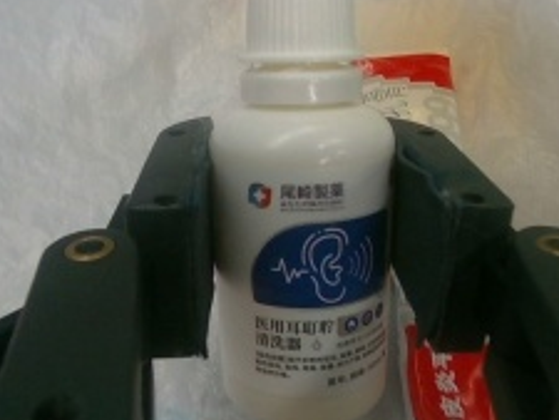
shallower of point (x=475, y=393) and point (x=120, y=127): point (x=475, y=393)
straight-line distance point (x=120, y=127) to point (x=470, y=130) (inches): 3.7
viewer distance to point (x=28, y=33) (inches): 5.8
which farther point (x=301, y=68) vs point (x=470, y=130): point (x=470, y=130)
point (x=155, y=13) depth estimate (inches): 6.3
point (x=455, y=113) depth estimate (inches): 5.6
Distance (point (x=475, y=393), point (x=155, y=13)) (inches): 5.2
